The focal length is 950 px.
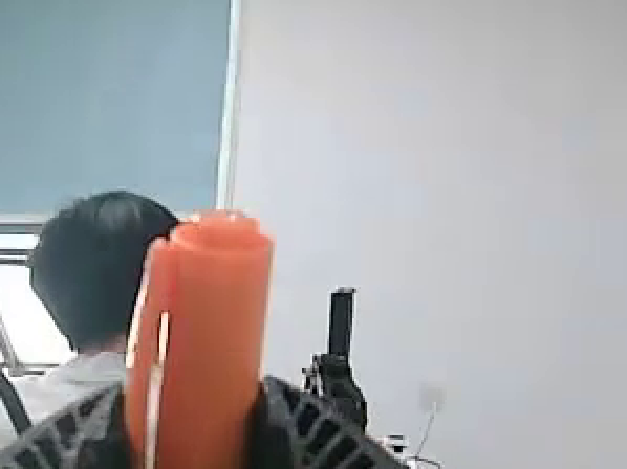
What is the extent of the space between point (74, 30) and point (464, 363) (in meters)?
1.233

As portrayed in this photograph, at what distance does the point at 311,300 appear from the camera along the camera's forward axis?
2.029 m

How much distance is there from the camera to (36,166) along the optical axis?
7.493ft

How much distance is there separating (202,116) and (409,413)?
81.8 centimetres

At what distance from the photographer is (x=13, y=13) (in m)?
2.368

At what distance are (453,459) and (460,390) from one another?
13.5cm

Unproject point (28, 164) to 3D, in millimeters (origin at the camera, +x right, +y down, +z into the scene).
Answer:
(-699, -172, 2290)

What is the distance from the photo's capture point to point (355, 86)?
2.073m

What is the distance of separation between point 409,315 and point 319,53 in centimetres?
61.4

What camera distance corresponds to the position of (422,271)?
196.8cm

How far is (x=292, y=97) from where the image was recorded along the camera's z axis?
211.0 centimetres

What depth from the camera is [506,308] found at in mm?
1904

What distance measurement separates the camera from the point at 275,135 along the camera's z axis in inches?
82.98

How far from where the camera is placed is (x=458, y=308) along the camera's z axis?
1.933 m

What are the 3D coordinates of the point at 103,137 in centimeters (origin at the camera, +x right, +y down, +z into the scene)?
(-50.1, -23.3, 224.4)

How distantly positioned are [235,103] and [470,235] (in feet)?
2.000

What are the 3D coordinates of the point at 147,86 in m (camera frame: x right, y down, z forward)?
(-0.392, -0.350, 2.230)

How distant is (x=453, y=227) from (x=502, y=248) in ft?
0.345
